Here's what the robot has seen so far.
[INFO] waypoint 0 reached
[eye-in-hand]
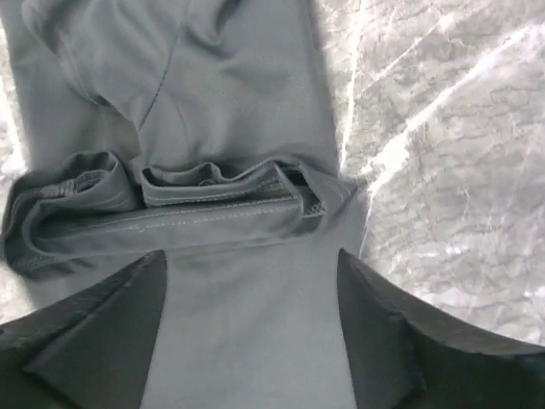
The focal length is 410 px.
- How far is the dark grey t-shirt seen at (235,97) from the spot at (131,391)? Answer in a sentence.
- It's about 167 millimeters.
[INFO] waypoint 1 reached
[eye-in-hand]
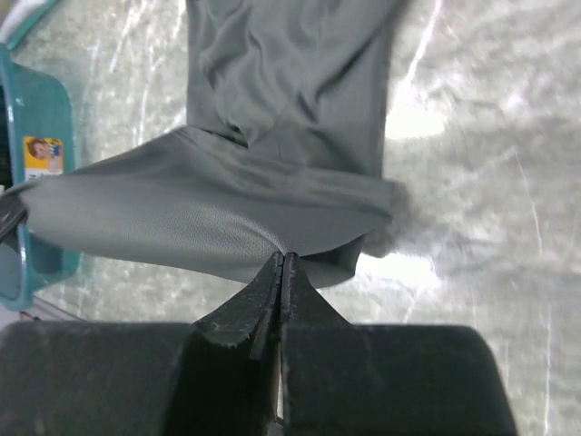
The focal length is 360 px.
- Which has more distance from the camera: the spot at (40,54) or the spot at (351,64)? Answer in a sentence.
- The spot at (40,54) is the more distant one.
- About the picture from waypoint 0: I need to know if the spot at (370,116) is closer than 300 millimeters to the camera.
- Yes
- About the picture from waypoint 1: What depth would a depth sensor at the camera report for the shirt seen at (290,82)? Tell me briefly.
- 292 millimeters, roughly.
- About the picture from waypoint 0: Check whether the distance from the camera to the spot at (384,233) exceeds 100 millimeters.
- Yes
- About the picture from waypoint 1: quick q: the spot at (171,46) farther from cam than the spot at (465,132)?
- Yes
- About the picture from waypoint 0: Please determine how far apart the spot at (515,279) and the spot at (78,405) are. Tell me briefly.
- Roughly 211 millimeters in a straight line.
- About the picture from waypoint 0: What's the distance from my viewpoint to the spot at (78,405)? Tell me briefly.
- 79 millimeters or so.
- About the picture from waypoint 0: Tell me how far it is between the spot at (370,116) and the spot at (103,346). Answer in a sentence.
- I get 176 millimeters.
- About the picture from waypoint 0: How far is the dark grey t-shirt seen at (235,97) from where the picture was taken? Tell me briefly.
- Approximately 232 millimeters.
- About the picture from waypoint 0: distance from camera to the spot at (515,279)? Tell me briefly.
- Depth: 212 millimeters.
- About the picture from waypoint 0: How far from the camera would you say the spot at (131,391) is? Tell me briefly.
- 108 millimeters from the camera.
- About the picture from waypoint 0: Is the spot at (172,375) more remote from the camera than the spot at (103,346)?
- Yes
